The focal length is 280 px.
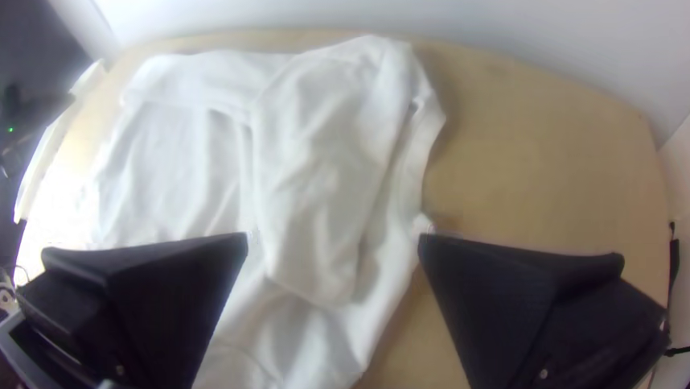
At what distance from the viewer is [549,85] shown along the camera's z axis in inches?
10.63

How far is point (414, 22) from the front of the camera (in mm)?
418

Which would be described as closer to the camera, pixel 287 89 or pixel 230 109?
pixel 287 89

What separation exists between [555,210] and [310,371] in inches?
10.49

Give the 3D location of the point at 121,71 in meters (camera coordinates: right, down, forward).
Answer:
(-0.556, -0.292, 0.466)

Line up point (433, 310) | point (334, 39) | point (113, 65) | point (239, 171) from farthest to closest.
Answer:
point (113, 65)
point (334, 39)
point (239, 171)
point (433, 310)

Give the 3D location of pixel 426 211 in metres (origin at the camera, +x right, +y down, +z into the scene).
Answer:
(0.072, 0.016, 0.238)

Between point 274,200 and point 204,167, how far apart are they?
133 mm

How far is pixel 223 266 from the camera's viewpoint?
0.090 meters

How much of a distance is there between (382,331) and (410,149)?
0.536 ft

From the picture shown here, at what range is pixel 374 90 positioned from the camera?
0.260 m

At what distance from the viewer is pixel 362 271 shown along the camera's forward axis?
225mm

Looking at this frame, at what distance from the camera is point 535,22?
31.3cm

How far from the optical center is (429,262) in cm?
10.2

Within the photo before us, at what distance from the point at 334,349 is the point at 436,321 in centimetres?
8.5

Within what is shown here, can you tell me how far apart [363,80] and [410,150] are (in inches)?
3.40

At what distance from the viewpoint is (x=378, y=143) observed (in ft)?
0.812

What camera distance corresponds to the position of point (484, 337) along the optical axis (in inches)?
2.61

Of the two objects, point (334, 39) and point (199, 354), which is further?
point (334, 39)

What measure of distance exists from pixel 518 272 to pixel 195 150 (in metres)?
0.341

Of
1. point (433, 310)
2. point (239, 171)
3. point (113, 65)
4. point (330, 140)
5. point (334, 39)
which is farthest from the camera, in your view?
point (113, 65)

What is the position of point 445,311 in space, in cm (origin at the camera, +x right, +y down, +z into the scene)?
(3.7, 4.3, 8.9)

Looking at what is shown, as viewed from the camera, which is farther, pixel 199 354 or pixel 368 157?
pixel 368 157
